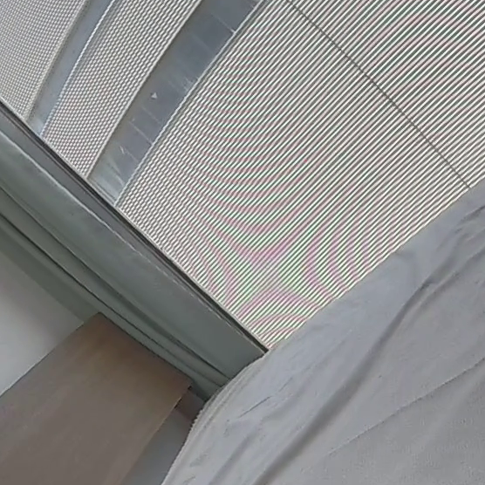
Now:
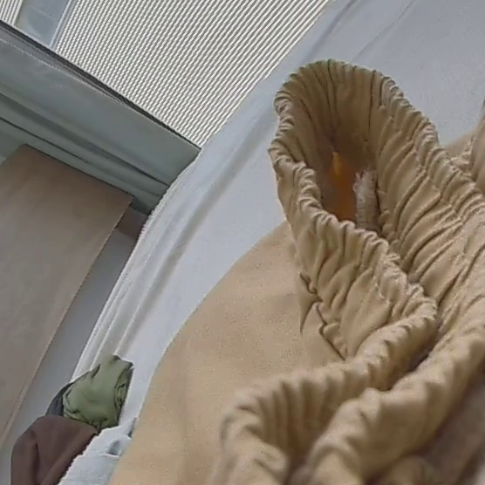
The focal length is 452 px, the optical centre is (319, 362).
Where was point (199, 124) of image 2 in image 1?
[263, 322]
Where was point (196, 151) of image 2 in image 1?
[259, 352]
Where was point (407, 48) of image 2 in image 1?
out of view
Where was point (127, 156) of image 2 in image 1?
[194, 346]
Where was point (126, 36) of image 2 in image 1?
[210, 238]
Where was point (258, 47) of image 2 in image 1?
[328, 270]
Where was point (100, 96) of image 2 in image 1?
[178, 289]
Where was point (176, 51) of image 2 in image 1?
[253, 260]
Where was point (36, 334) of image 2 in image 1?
out of view
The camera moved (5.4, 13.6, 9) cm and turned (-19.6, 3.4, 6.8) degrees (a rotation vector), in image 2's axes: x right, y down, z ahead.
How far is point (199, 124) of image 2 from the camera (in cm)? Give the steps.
In image 1: (263, 322)
Lens distortion: too large to triangulate
Estimated depth ≈ 117.7 cm
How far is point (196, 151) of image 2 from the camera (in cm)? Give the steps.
In image 1: (259, 352)
Lens distortion: too large to triangulate
Estimated depth ≈ 119.7 cm
